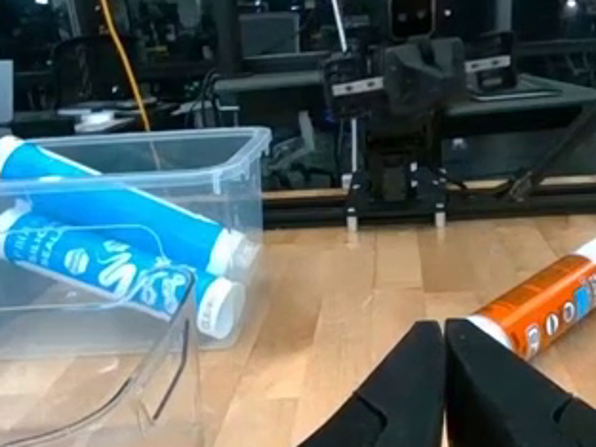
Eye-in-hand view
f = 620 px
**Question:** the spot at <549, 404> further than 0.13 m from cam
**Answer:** No.

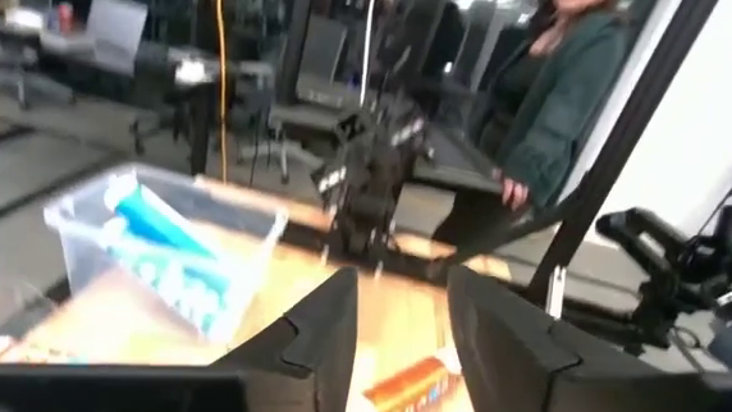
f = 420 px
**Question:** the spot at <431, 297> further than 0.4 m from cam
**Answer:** Yes.

